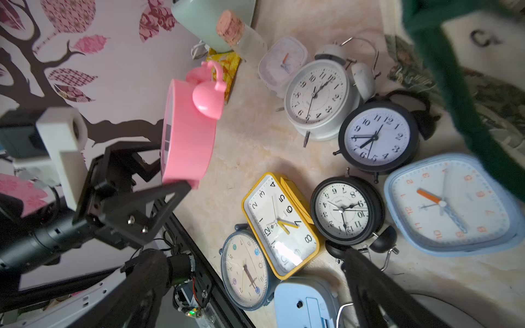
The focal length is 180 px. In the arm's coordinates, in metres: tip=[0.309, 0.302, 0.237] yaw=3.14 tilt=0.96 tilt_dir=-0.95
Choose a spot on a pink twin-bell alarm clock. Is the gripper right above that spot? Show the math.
Pink twin-bell alarm clock: at (195, 96)
Going straight down, the gripper lands at: (351, 232)
Gap right in the image ≈ -0.073 m
Gap up in the image ≈ 0.120 m
Image right, in the arm's axes = (cos(yaw), sin(yaw)) = (cos(3.14), sin(3.14)) = (-1.000, 0.002)
Image up, in the arm's axes = (-sin(yaw), cos(yaw)) = (-0.002, -1.000)
Move = gap right × image right + gap up × image up = -0.073 × (-1.000, 0.002) + 0.120 × (-0.002, -1.000) = (0.073, -0.120) m
New position = tip + move = (0.309, 0.302) + (0.073, -0.120) = (0.382, 0.182) m
Length of the move = √(0.073² + (-0.120)²) = 0.140 m
Lined up (within 0.02 m)? 0.140 ≥ 0.02, so no
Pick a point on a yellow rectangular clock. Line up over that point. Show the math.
Yellow rectangular clock: at (276, 206)
Going straight down, the gripper lands at: (351, 232)
Gap right in the image ≈ -0.121 m
Gap up in the image ≈ 0.032 m
Image right, in the arm's axes = (cos(yaw), sin(yaw)) = (cos(3.14), sin(3.14)) = (-1.000, 0.002)
Image up, in the arm's axes = (-sin(yaw), cos(yaw)) = (-0.002, -1.000)
Move = gap right × image right + gap up × image up = -0.121 × (-1.000, 0.002) + 0.032 × (-0.002, -1.000) = (0.121, -0.032) m
New position = tip + move = (0.309, 0.302) + (0.121, -0.032) = (0.430, 0.270) m
Length of the move = √(0.121² + (-0.032)²) = 0.125 m
Lined up before the move (within 0.02 m)? 0.125 ≥ 0.02, so no
